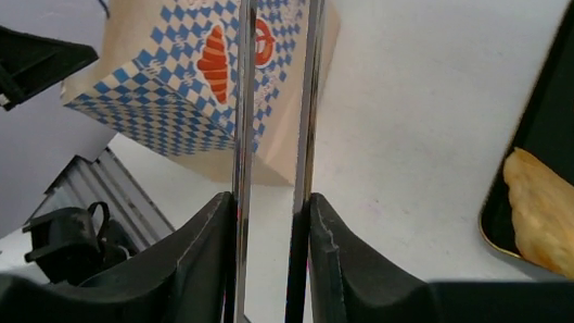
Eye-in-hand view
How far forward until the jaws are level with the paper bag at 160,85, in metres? 0.197
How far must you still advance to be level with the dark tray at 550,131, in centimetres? 20.8
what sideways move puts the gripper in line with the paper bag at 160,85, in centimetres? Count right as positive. -10.7
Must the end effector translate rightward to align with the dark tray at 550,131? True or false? True.
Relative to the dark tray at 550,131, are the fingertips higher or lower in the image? Lower.
